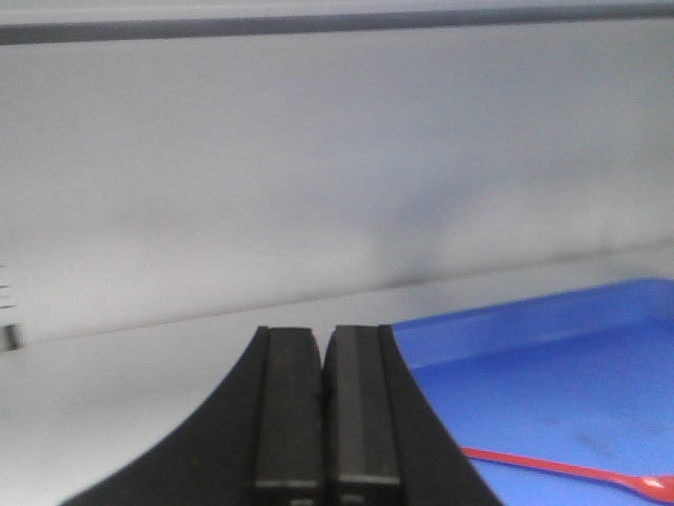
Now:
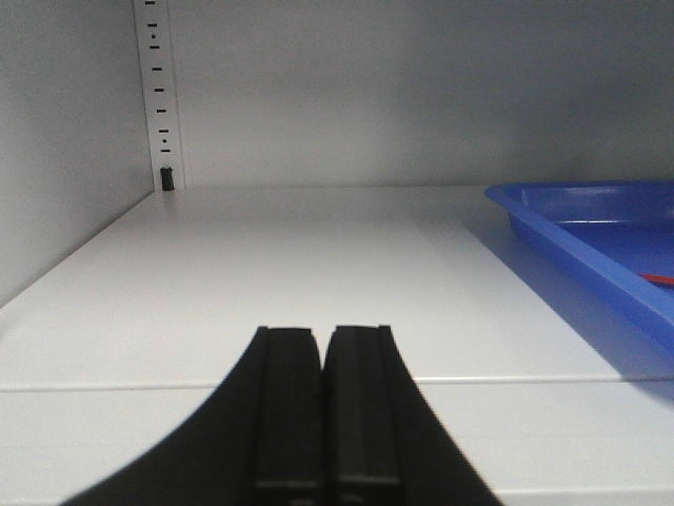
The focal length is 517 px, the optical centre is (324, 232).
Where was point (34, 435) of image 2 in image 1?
out of view
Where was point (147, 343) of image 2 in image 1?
out of view
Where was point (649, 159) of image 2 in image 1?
[488, 249]
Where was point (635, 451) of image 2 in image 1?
out of view
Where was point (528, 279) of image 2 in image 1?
hidden
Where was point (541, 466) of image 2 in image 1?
out of view
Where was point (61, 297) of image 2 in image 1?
out of view
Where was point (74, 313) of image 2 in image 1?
out of view
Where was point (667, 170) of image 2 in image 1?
[504, 255]
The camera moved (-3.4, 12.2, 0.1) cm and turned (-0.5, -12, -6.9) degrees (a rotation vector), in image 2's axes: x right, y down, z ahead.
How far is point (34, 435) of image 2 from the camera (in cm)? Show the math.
Same point in image 1: out of view, so can't triangulate
Estimated depth ≈ 18.1 cm
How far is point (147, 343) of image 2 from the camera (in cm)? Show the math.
Same point in image 1: out of view, so can't triangulate
Estimated depth ≈ 24.1 cm
